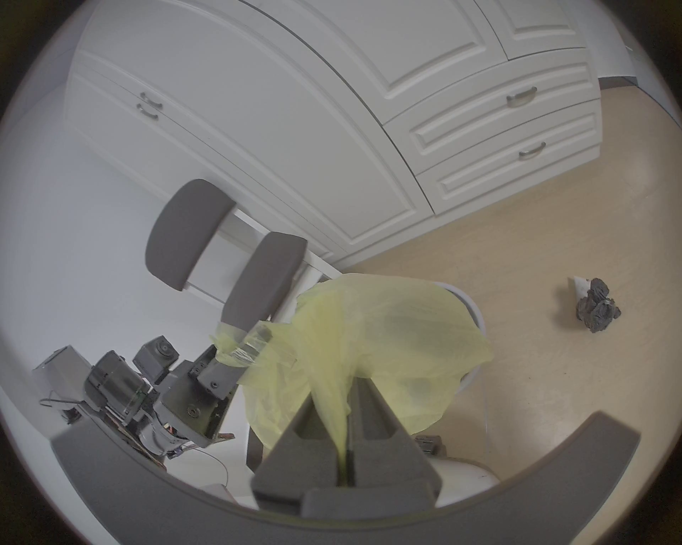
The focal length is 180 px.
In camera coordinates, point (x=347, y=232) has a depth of seven hundred thirty-one millimetres.
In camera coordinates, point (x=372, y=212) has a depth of six hundred thirty-five millimetres.
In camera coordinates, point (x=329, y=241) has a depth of seven hundred seventy-three millimetres.
